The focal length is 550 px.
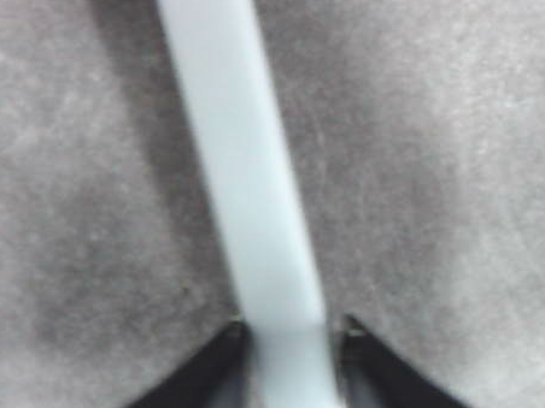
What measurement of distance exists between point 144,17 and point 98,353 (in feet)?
0.273

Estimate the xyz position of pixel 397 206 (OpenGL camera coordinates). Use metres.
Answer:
(0.032, -0.001, -0.138)

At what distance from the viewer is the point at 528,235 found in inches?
5.45

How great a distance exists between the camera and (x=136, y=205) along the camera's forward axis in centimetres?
13.7

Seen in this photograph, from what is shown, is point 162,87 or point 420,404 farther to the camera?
point 162,87

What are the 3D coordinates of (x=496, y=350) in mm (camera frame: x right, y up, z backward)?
(58, -38, -138)

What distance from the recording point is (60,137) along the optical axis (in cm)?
13.7

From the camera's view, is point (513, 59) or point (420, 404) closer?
point (420, 404)

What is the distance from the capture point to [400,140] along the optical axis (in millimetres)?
138

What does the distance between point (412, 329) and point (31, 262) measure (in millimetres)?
96

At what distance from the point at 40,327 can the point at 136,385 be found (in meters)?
0.027

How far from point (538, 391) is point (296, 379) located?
0.217 ft

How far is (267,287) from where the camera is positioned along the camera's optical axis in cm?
12.0

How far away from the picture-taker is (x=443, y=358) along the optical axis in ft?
0.451

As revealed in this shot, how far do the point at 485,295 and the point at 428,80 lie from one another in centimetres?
5.7

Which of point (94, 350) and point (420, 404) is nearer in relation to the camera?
point (420, 404)

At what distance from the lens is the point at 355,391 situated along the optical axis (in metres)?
0.108

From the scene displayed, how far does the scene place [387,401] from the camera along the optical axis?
3.45 inches

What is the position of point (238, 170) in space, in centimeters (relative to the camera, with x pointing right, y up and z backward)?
(-0.7, 0.7, -11.9)

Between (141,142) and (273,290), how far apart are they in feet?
0.164

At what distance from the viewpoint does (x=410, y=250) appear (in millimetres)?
137
